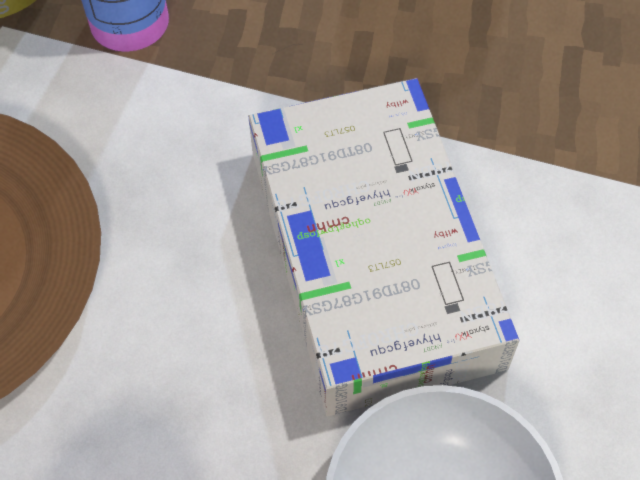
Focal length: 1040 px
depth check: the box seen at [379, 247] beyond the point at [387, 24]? No
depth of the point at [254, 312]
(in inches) Around 20.8 in
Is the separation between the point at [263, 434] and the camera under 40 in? Yes
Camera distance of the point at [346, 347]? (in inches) Around 18.8 in
